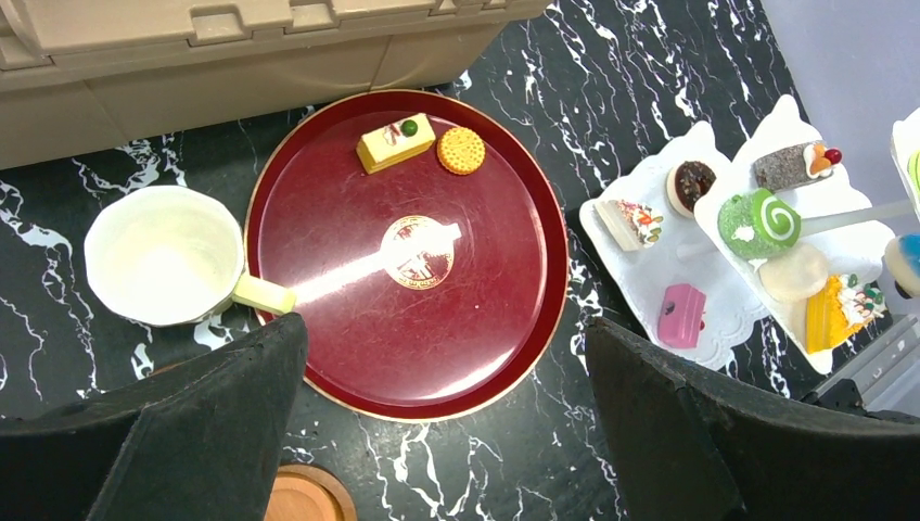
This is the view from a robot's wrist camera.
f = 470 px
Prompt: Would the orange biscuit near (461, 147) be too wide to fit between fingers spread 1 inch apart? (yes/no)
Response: Yes.

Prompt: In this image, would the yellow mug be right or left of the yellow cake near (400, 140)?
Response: Left.

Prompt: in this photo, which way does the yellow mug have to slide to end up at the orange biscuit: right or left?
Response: Right.

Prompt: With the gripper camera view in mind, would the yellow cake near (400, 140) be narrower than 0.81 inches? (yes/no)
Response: No.

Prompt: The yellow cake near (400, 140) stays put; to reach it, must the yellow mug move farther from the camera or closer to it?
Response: Farther.

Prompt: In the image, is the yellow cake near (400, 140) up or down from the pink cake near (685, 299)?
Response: Up.

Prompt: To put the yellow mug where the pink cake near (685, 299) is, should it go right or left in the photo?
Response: Right.

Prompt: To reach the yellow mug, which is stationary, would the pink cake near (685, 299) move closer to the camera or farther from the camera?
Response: Closer.

